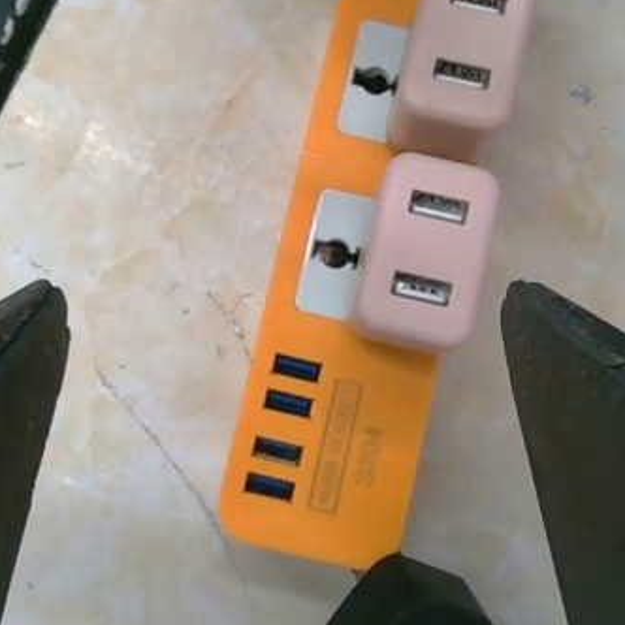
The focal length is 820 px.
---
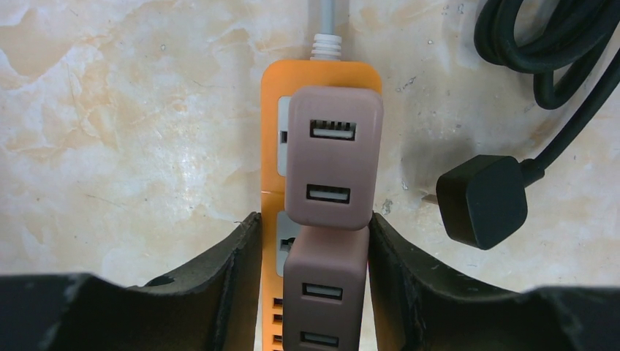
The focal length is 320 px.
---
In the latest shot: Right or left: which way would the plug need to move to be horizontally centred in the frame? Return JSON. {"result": "left"}
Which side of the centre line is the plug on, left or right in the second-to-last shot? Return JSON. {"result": "right"}
